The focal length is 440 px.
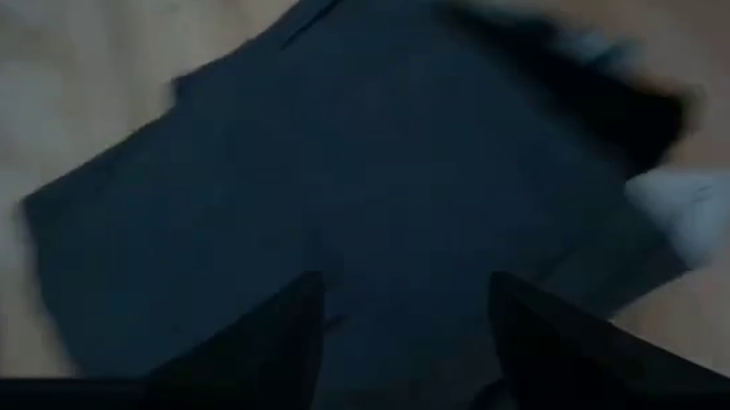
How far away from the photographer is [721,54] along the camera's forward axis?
265mm

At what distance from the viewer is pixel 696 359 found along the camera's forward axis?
0.23 meters

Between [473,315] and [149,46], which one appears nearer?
[473,315]

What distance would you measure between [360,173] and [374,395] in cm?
13.7

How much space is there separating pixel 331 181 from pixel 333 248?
4.6 centimetres

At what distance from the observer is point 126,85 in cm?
41.8

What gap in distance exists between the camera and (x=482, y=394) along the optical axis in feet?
0.77

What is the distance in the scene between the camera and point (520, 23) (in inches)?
12.03

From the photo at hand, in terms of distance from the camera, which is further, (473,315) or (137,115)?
(137,115)

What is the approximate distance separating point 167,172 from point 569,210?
27.8cm

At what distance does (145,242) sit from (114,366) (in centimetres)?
8.3

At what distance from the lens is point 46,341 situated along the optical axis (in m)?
0.36

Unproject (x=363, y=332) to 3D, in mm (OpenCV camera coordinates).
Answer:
(-1, 76, 258)

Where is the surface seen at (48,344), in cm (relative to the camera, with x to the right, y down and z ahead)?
(-26.8, 11.8, 36.1)

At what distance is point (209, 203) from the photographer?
0.31 metres

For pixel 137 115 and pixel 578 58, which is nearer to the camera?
pixel 578 58

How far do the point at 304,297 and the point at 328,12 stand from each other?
1.010ft

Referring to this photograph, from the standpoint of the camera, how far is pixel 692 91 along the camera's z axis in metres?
0.26

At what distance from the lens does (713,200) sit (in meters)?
0.24

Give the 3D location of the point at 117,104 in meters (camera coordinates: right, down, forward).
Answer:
(-0.238, -0.096, 0.415)

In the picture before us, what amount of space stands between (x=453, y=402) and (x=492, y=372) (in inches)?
1.07
